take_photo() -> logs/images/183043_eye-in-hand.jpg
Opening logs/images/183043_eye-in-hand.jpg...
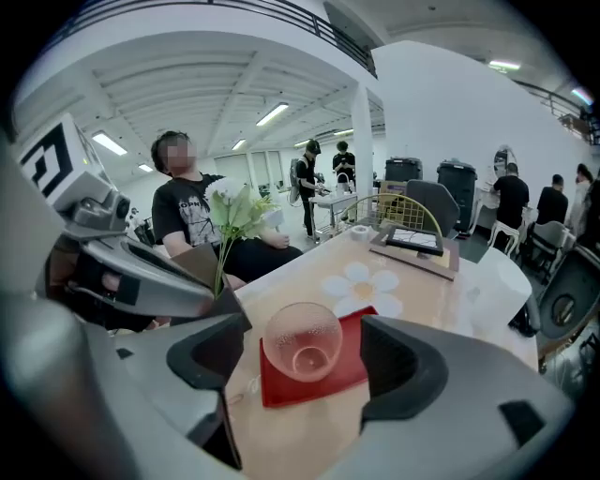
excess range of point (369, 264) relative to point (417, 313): 14.6 centimetres.
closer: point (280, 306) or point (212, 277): Point (212, 277).
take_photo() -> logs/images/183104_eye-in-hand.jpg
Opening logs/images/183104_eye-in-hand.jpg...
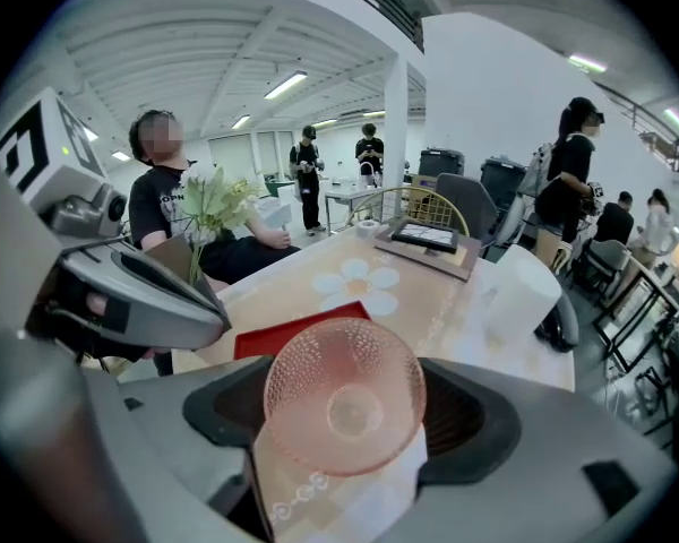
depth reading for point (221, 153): 354.6 centimetres.
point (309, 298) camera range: 30.6 centimetres.
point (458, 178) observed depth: 74.4 centimetres.
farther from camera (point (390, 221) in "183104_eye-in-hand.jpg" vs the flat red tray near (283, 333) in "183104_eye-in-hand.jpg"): Point (390, 221) in "183104_eye-in-hand.jpg".
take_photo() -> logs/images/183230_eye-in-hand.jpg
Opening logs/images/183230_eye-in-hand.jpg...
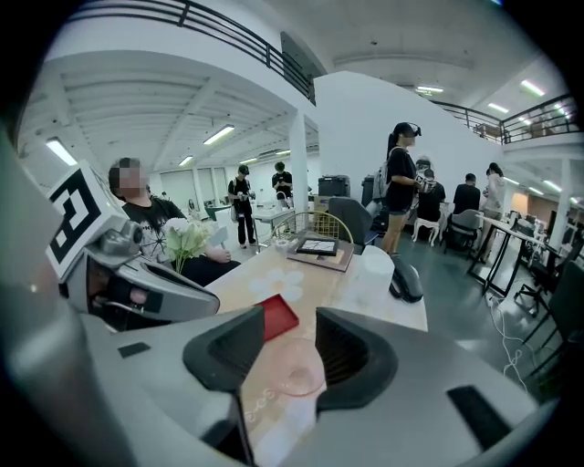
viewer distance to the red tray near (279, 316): 30.4 centimetres.
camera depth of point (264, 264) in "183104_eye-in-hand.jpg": 62.5 centimetres.
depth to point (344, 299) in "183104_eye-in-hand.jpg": 29.7 centimetres.
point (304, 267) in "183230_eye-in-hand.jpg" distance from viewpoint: 49.1 centimetres.
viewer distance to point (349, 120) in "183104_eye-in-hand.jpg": 368.9 centimetres.
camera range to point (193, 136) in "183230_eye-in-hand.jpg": 238.7 centimetres.
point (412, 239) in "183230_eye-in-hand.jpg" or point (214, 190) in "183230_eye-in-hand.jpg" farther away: Point (214, 190) in "183230_eye-in-hand.jpg".
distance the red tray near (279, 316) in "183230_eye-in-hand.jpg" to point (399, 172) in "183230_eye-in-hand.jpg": 147.8 centimetres.
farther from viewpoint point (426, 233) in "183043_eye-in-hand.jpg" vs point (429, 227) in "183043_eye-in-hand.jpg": Point (429, 227) in "183043_eye-in-hand.jpg".
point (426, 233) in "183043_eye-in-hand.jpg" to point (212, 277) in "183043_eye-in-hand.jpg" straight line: 55.4 centimetres.
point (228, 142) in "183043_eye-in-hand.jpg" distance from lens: 351.1 centimetres.
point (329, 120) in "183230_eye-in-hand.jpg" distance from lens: 243.8 centimetres.
